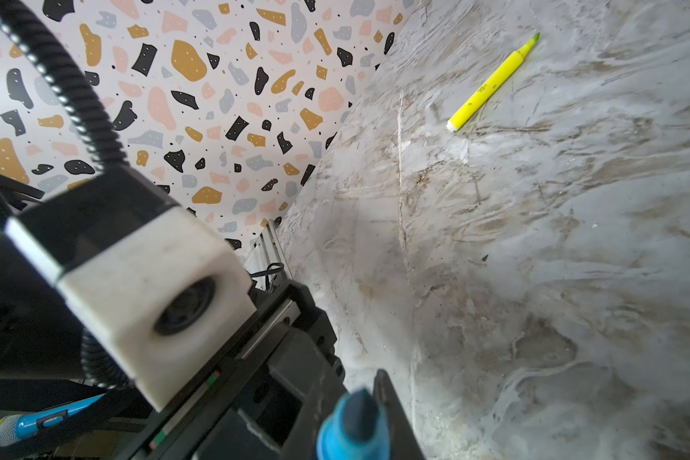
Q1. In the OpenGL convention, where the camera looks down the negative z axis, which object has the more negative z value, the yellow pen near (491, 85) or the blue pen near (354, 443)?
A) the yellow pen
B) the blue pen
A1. A

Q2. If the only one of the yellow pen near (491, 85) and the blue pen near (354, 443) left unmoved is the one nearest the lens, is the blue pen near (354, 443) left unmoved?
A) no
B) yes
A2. B

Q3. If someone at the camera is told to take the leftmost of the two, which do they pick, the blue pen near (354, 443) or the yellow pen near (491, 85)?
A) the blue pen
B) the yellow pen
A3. A

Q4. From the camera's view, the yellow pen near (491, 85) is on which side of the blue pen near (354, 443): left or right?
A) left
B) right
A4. B

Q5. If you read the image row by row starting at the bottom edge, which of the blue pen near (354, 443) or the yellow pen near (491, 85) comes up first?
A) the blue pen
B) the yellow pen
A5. A

